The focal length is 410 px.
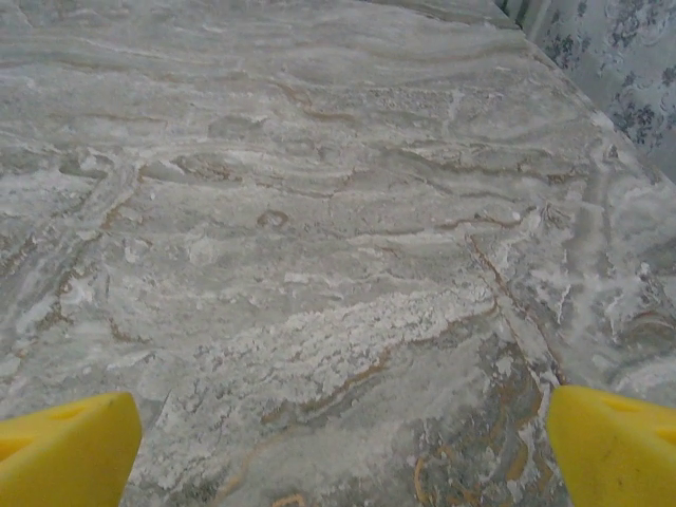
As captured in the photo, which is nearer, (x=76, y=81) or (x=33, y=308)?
(x=33, y=308)

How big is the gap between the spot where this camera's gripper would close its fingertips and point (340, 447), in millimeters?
55

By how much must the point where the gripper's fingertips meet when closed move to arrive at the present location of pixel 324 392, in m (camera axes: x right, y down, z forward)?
(-0.006, 0.015, 0.057)

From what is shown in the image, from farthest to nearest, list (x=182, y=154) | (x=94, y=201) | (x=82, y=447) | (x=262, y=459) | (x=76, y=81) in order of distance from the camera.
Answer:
(x=76, y=81)
(x=182, y=154)
(x=94, y=201)
(x=262, y=459)
(x=82, y=447)

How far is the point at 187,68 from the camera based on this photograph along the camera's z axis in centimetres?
27.9

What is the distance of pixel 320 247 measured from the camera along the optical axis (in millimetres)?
192

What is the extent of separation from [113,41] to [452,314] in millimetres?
301

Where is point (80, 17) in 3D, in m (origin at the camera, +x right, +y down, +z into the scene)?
(-0.198, -0.181, 0.313)

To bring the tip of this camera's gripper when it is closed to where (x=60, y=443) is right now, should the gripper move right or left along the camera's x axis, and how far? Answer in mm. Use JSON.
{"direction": "left", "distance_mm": 49}

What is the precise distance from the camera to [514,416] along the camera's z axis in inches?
5.91

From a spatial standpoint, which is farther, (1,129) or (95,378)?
(1,129)

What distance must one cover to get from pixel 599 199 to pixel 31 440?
26.0 cm

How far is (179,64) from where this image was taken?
0.920 feet

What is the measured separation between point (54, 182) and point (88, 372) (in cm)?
11.0

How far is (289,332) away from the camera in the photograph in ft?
0.539

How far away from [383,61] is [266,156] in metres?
0.137

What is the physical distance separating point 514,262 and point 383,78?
166 mm

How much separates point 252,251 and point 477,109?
18.4 cm

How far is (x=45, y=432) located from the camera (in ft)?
0.238

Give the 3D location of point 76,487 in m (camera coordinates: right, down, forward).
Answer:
(-0.048, 0.042, 0.074)

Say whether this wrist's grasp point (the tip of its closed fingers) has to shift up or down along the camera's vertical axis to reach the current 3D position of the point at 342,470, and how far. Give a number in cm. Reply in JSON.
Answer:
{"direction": "down", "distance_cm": 3.6}

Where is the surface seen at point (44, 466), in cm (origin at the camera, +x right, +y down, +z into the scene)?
(-4.8, 3.5, 6.7)

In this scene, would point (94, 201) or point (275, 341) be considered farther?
point (94, 201)

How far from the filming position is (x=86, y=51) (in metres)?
0.283

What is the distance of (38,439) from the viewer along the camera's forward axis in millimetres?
70

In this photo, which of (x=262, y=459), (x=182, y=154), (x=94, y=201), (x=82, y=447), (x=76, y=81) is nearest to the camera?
(x=82, y=447)

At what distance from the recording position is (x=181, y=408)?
143 mm
